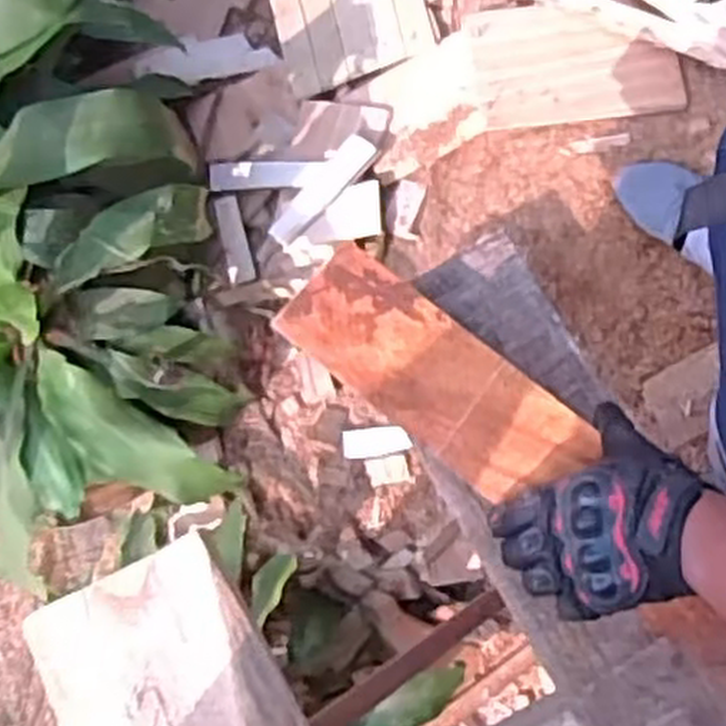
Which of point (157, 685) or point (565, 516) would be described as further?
point (157, 685)

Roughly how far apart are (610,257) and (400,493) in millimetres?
477

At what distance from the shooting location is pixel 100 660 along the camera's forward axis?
84.7 centimetres

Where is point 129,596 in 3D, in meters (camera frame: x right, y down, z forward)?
(-0.181, 0.181, 0.852)

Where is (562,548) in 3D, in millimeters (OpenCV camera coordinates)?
(136, 123, 653)

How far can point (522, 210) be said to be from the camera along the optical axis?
55.46 inches

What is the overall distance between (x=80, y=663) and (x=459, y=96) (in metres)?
0.960

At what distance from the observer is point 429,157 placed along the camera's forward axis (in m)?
1.466

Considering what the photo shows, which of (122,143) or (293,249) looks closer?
(122,143)

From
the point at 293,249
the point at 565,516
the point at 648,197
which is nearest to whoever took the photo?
the point at 565,516

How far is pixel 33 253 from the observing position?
1249 millimetres

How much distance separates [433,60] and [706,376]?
657mm

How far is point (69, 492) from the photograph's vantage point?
48.11 inches

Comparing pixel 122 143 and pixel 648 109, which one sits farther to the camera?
pixel 648 109

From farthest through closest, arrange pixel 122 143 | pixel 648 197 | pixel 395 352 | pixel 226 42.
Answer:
pixel 226 42
pixel 648 197
pixel 122 143
pixel 395 352

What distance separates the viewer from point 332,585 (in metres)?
1.514

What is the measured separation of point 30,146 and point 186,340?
1.051ft

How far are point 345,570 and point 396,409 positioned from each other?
0.818m

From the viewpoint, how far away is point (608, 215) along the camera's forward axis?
1.387 meters

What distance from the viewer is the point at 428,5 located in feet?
4.903

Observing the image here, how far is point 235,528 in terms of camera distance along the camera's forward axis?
141.6cm

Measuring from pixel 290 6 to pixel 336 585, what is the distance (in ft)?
3.091

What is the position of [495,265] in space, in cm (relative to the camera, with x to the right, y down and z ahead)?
(11.1, -8.2, 78.2)
